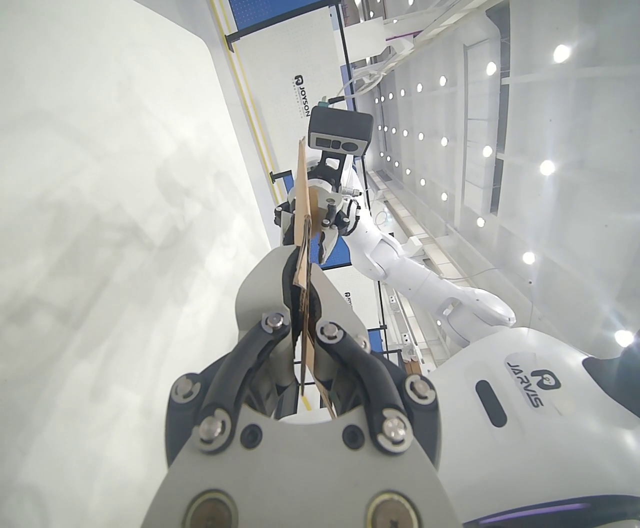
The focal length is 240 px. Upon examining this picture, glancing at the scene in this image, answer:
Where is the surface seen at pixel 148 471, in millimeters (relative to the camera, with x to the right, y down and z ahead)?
(-157, 203, 221)

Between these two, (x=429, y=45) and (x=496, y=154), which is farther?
(x=429, y=45)

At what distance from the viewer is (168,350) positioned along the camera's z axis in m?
0.284

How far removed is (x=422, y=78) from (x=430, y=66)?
0.338m

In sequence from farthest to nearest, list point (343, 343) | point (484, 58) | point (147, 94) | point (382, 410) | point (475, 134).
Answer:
point (475, 134)
point (484, 58)
point (147, 94)
point (343, 343)
point (382, 410)

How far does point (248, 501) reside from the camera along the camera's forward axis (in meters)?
0.046

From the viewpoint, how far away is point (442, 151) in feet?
17.246

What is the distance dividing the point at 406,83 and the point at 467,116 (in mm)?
2392

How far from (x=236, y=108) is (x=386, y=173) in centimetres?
570.0

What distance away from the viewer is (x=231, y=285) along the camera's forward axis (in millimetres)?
474

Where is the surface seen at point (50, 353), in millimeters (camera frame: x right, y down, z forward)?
(-191, 63, 164)

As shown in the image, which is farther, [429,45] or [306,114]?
[429,45]

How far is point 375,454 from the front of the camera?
2.07 inches

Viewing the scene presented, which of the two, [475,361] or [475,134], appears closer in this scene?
[475,361]

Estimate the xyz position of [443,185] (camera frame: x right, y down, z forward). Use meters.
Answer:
(3.221, -1.938, 5.500)

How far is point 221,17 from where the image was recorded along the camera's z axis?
2177mm

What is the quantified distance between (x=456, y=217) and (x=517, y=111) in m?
2.343

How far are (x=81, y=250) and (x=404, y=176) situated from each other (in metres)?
7.630

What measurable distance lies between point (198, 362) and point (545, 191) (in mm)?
4804

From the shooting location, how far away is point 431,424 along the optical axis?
6.1 centimetres

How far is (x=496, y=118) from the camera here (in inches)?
149.09

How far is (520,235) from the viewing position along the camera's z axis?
12.532 ft

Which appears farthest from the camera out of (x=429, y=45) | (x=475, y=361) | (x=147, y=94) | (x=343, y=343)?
(x=429, y=45)
